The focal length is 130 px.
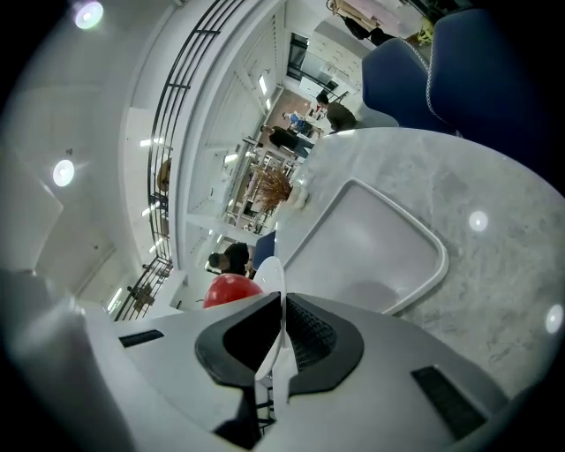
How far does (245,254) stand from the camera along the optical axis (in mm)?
1599

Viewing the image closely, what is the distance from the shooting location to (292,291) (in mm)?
368

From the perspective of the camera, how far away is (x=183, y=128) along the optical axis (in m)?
1.64

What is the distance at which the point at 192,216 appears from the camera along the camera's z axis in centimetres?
272.9

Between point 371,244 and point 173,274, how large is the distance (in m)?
5.17

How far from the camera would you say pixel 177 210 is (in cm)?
258.6

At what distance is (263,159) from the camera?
87.77 inches

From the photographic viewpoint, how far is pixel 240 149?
6.962ft

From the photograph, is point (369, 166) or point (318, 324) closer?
point (318, 324)

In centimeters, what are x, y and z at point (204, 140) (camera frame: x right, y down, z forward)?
(-156.8, -173.7, 211.0)

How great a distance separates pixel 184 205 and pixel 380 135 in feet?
11.09

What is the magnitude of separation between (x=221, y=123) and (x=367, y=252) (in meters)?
3.76

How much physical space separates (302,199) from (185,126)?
262.8 centimetres

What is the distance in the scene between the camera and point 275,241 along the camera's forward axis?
0.78 meters

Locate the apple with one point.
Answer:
(232, 290)

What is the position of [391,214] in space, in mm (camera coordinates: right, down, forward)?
(174, -25, 182)

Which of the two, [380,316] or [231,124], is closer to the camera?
[380,316]

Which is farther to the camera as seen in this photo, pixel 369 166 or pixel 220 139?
pixel 220 139
